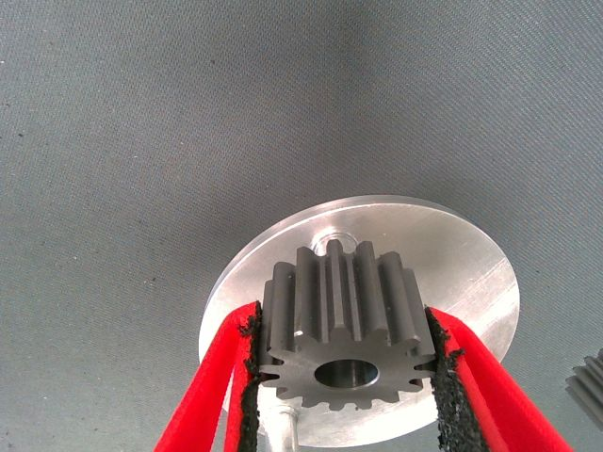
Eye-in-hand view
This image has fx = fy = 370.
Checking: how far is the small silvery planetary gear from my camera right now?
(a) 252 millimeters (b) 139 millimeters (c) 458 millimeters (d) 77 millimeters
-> d
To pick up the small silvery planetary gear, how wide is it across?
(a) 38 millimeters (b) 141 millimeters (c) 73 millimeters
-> a
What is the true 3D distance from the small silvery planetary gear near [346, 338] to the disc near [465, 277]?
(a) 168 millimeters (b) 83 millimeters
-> b
